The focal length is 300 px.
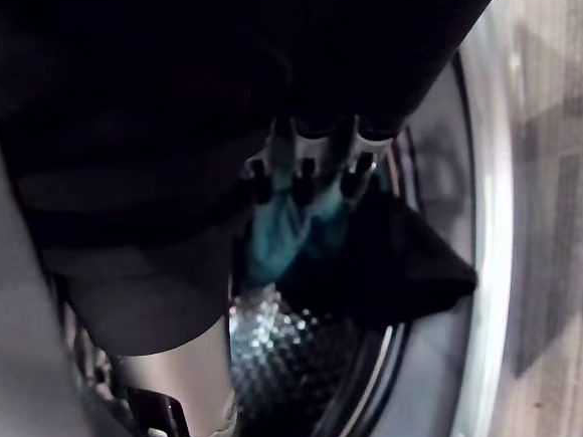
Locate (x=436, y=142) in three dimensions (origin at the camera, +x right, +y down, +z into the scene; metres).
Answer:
(0.121, -0.063, 0.253)

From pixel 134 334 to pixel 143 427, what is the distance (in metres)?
0.037

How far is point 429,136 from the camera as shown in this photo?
254 mm

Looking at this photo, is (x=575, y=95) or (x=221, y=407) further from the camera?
(x=575, y=95)

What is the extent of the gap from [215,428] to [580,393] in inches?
24.11

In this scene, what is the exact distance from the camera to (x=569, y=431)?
45.4 cm

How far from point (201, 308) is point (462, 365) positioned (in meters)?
0.259

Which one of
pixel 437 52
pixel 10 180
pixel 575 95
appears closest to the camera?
pixel 10 180

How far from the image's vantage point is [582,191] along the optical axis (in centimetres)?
41.6

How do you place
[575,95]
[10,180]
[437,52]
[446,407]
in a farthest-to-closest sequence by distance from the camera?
[575,95] → [446,407] → [437,52] → [10,180]

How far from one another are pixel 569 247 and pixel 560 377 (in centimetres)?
20.5

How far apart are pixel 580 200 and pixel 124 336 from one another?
567 mm

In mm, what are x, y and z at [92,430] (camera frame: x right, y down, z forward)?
(-76, 81, 114)

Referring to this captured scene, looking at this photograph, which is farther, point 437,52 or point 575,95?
point 575,95

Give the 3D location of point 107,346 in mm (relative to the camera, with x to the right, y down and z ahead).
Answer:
(-40, 27, 65)

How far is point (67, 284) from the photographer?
0.060m

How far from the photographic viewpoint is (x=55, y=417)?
6.4 cm

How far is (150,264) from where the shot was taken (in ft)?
0.188

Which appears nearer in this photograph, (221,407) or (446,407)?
(221,407)

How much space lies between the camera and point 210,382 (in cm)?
7.8

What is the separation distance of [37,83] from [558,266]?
1.954 feet

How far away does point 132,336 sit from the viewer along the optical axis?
0.209 ft

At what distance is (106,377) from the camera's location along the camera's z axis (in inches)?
6.00
